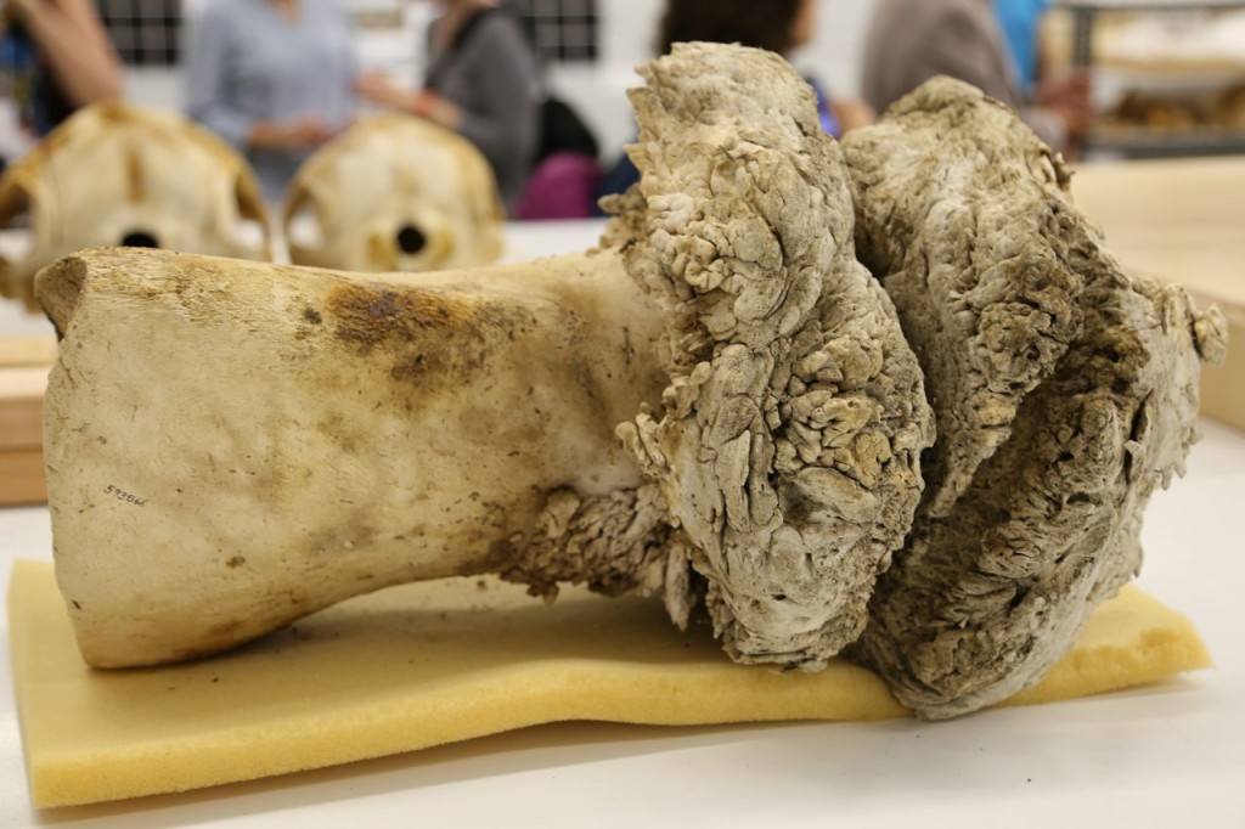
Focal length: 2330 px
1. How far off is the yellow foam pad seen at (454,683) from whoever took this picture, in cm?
Maybe 81.2 cm.
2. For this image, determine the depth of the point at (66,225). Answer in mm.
Estimated at 1419 mm.
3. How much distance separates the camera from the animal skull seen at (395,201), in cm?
Close to 149.1 cm.
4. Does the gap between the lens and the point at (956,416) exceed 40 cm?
Yes
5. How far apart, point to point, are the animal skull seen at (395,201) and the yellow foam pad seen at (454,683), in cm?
Just about 72.2 cm.
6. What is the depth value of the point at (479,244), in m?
1.510 m from the camera.
